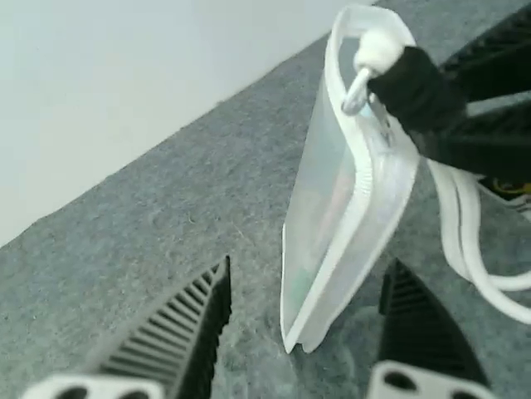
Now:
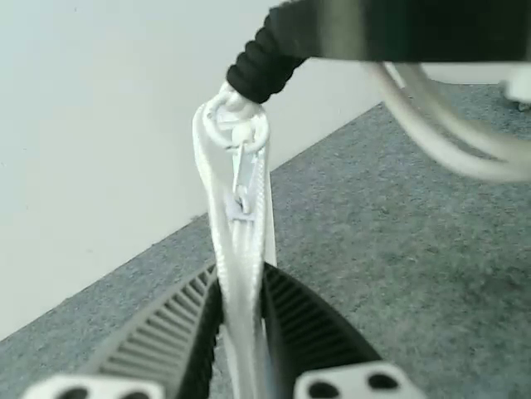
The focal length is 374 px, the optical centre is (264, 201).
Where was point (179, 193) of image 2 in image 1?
[203, 77]
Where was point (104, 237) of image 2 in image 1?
[136, 119]
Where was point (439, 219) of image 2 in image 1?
hidden
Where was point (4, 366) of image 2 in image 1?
[64, 228]
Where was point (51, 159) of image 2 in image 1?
[80, 39]
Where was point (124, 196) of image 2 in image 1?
[152, 79]
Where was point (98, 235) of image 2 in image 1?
[130, 117]
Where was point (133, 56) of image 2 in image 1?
out of view
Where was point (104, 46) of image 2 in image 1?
out of view
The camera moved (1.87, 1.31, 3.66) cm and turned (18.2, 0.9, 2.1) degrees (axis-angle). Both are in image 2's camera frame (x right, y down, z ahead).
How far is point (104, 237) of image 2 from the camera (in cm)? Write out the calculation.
Match in image 1: (136, 119)
Lens distortion: small
With the camera's turn undone = (136, 119) rotated by (-18.2, -0.9, -2.1) degrees = (131, 244)
Shift in x = 131 - 104 = 27 px
Pixels from centre = 131 - 264 = -133 px
Depth = (focal length * move right - pixels from centre * move ahead) / shift = (374 * 1.87 - (-133) * 3.66) / 27 = (699.38 - (-486.78)) / 27 = 1186.16 / 27 = 43.9 cm
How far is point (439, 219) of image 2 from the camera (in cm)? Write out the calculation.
Match in image 1: hidden, so can't triangulate
Estimated depth ~ 31.9 cm
